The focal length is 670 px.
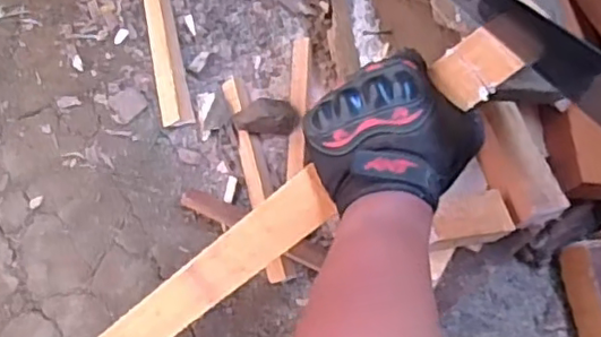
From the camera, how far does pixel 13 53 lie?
715mm

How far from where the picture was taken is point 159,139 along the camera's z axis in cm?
71.6

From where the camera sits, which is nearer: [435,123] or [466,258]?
[435,123]

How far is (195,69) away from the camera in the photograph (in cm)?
73.0

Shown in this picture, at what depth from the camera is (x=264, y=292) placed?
2.301ft

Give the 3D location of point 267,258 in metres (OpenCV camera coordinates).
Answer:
(-0.027, 0.071, 0.527)

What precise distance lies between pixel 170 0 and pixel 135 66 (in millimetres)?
85

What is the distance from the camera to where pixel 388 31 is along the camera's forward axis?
0.658 meters

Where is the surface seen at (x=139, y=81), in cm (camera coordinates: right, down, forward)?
(-18.0, -9.7, 72.5)

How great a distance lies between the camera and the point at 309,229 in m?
0.527

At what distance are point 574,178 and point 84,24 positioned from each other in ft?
1.748

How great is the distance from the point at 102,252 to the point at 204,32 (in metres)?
0.269

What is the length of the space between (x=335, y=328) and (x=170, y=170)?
0.409 meters

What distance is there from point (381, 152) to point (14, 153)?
0.428 m

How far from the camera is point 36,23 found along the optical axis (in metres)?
0.727

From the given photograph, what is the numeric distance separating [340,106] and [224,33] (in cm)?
30.3

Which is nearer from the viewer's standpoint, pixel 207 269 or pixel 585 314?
pixel 207 269

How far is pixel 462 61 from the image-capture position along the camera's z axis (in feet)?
1.705

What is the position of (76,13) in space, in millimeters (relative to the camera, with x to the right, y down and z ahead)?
(-257, -179, 734)

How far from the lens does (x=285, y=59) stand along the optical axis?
0.761 meters
